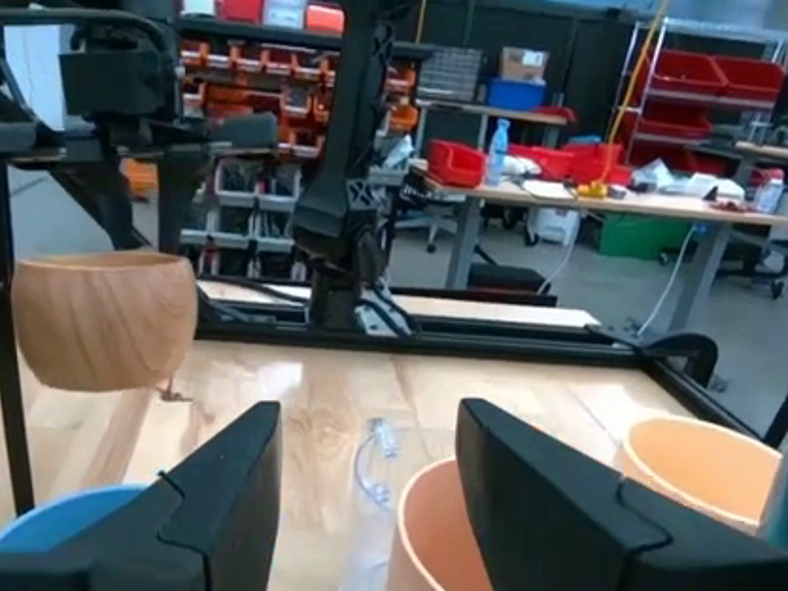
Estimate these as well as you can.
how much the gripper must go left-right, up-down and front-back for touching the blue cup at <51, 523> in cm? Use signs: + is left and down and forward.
[9.0, 6.9, 5.8]

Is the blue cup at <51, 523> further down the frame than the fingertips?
yes

